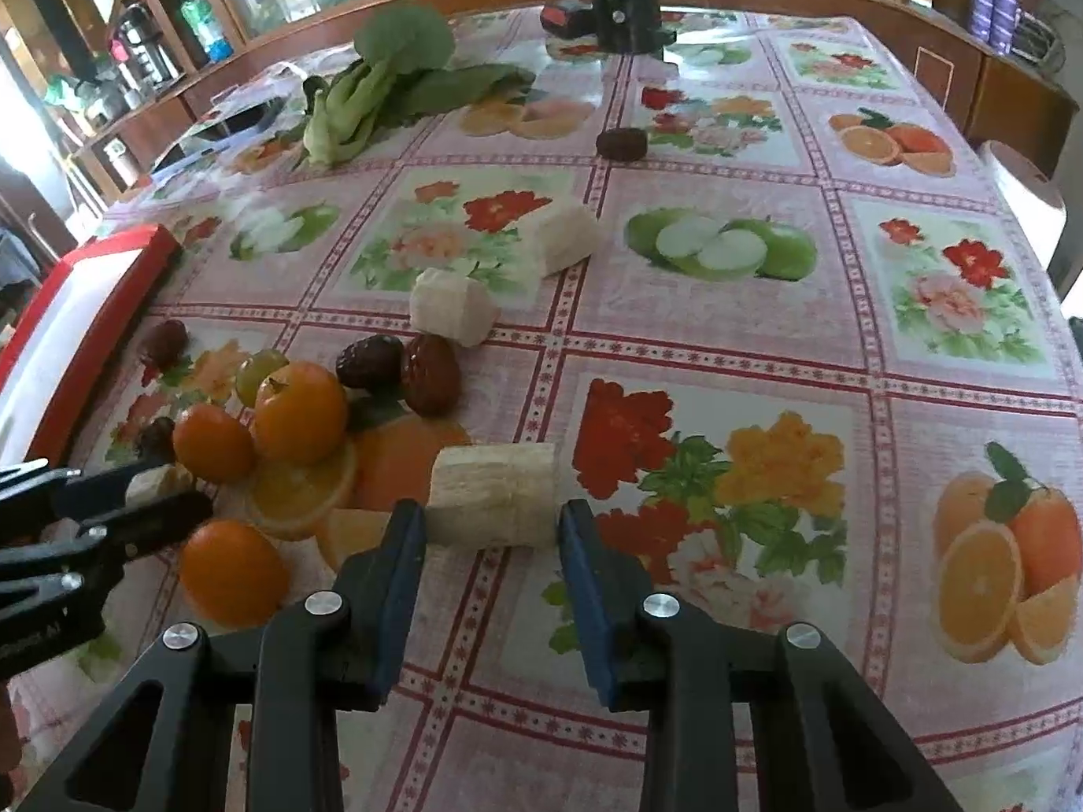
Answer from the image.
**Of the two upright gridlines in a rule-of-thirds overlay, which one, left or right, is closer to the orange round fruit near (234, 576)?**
left

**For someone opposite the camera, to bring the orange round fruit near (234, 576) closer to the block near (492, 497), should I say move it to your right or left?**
left

